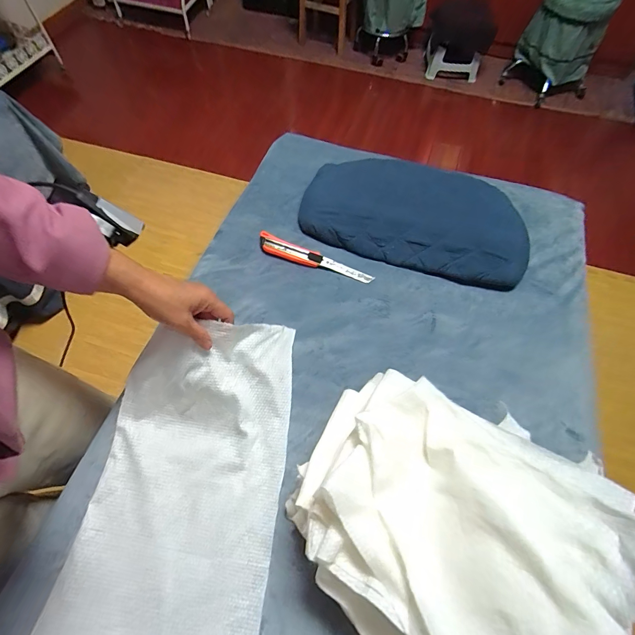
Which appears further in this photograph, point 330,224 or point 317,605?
point 330,224

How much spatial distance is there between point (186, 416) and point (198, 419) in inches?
0.70

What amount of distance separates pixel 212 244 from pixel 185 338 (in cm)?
28.0

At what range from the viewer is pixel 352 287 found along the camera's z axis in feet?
2.071

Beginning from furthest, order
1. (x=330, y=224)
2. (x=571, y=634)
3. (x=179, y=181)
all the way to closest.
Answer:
(x=179, y=181)
(x=330, y=224)
(x=571, y=634)

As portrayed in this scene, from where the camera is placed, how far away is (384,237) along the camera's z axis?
2.116 ft

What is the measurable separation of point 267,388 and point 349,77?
220.8cm

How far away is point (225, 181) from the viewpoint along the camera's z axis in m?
1.533

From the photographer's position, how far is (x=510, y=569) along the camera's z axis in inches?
11.33

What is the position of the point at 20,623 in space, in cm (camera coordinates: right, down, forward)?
(-35.1, 36.1, 41.8)

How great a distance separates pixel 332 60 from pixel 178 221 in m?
1.389

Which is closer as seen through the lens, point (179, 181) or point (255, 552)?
point (255, 552)

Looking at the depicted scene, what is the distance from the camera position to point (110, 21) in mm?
2082

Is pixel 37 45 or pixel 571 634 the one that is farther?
pixel 37 45

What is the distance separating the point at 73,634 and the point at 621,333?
5.273ft

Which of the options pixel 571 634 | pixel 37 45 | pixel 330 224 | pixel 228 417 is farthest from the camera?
pixel 37 45

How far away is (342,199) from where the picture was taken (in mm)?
670

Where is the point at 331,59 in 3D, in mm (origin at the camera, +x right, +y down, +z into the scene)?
(80, -1498, 2052)

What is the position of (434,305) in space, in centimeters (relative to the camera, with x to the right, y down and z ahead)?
(20.3, -2.1, 61.5)

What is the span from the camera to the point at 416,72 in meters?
1.911

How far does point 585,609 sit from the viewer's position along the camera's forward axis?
25.0 centimetres

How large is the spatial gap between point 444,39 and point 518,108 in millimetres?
547

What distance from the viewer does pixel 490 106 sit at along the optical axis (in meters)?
1.913
